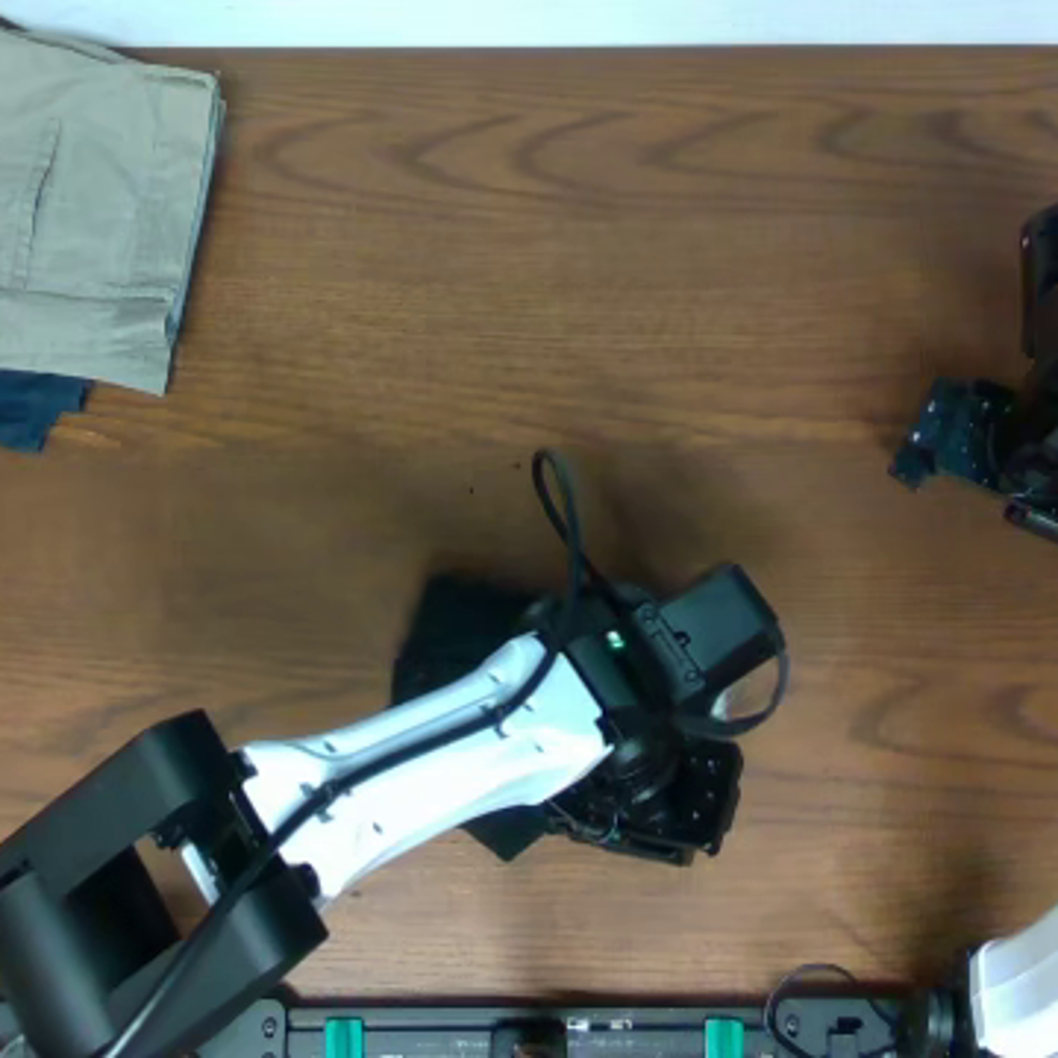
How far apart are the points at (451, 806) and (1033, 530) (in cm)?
44.2
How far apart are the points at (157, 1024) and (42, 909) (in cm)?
5.9
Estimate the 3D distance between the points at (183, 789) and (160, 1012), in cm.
7.2
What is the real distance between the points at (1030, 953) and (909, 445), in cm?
30.4
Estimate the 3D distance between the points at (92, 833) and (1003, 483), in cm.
54.6
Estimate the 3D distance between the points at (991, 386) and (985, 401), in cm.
1.0
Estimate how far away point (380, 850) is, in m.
0.475
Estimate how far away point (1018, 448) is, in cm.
72.0
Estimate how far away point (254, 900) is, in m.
0.429
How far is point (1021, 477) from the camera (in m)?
0.738
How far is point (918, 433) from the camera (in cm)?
80.0
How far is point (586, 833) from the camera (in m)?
0.753
